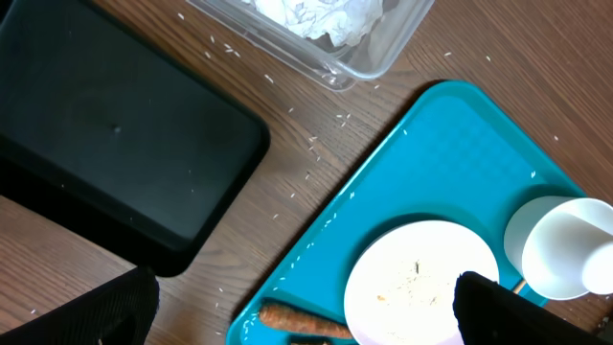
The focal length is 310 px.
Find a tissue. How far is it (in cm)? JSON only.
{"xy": [341, 18], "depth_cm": 29.0}
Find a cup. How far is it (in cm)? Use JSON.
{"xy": [558, 234], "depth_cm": 32.1}
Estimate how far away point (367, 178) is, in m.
0.343
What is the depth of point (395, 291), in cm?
36.6
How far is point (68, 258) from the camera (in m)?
0.329
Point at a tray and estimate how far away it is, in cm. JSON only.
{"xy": [456, 168], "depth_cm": 35.1}
